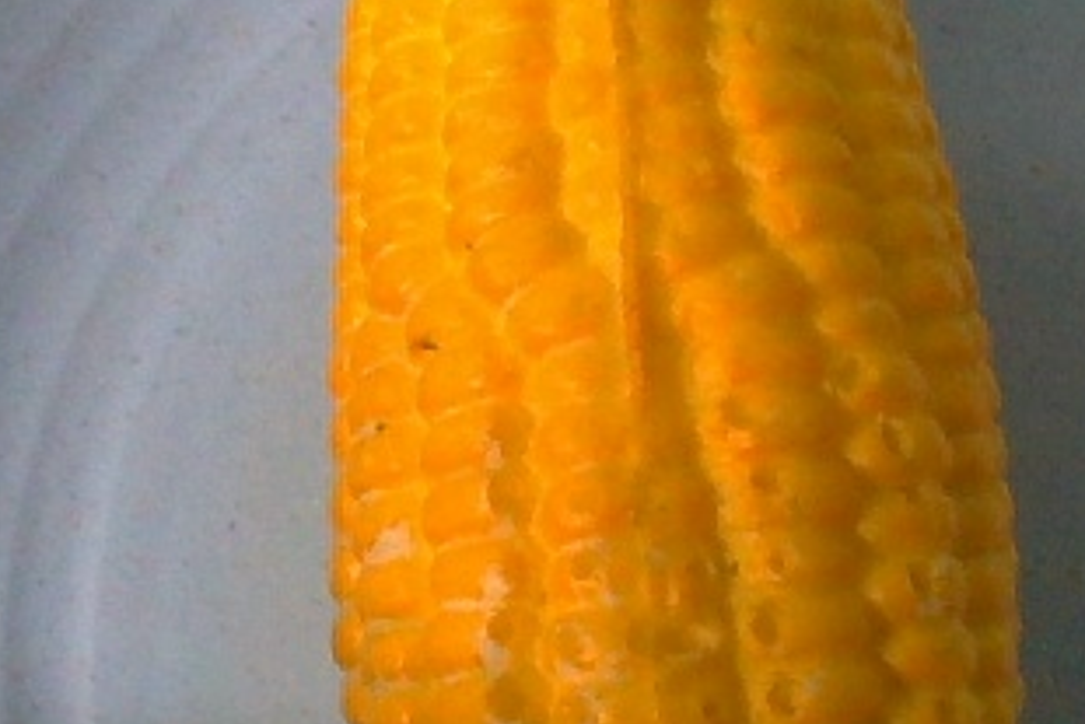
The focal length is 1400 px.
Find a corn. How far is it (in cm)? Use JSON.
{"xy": [677, 568], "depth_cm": 7.2}
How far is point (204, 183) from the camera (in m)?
0.123
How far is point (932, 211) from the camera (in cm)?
8.2
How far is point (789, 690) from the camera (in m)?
0.071
